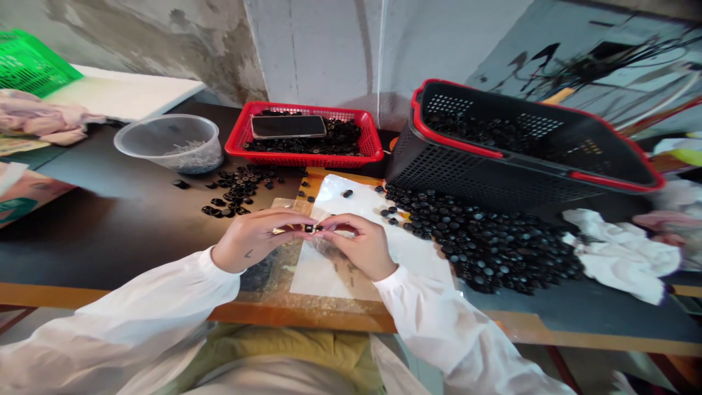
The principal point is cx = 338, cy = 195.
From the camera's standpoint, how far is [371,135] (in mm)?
407

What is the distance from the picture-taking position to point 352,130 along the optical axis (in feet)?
1.492

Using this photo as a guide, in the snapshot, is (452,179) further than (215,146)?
No

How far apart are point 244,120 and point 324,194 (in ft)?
0.898

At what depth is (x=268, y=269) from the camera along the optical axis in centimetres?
27.1

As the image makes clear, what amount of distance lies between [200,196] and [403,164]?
1.294 feet

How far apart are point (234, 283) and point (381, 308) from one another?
0.214 m

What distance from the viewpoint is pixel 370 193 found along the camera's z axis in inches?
14.95

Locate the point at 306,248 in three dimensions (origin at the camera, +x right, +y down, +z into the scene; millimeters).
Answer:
(-54, 119, 294)

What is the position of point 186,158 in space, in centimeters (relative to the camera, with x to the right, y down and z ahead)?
(-29.6, -9.9, 33.6)

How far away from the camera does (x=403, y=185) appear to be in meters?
0.376

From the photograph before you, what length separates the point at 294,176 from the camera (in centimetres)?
38.4

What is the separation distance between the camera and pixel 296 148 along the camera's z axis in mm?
377

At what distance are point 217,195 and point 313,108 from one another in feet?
1.159

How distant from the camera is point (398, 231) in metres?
0.331

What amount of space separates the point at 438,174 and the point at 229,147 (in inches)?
15.14

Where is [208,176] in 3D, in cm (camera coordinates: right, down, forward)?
(-26.8, -5.5, 35.8)

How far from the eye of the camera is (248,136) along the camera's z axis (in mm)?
379

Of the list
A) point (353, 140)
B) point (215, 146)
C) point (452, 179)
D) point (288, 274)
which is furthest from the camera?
point (353, 140)

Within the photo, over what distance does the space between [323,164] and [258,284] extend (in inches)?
12.21

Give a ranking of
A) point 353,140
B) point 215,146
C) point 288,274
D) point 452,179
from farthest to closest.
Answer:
1. point 353,140
2. point 215,146
3. point 452,179
4. point 288,274
